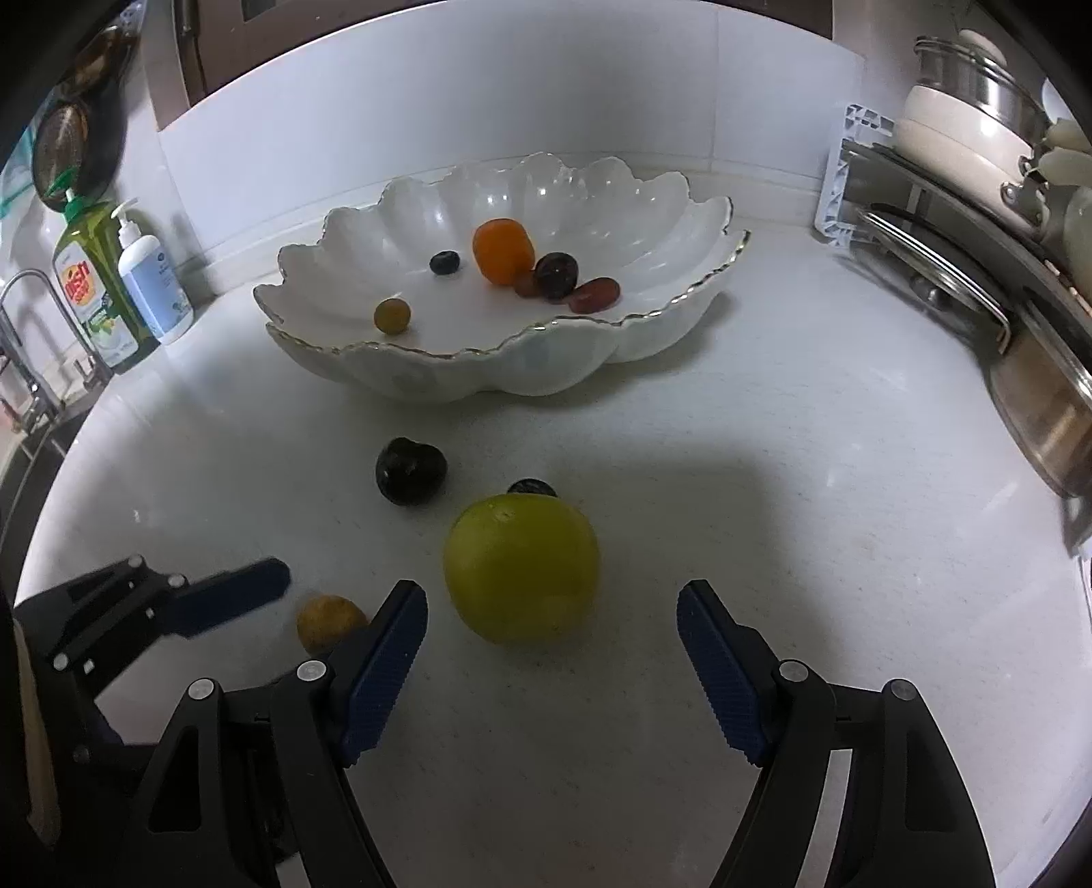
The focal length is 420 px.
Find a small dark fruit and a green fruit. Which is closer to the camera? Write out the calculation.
Small dark fruit: at (411, 470), depth ~ 15.8 cm
Green fruit: at (521, 556), depth ~ 10.9 cm
Compare the depths: 10.9 < 15.8
Closer: green fruit
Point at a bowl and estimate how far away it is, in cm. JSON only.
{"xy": [471, 337], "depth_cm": 22.8}
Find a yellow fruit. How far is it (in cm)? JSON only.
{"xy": [324, 621], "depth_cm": 12.0}
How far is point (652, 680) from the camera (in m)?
0.125
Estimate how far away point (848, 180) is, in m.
0.262
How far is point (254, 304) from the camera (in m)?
0.322
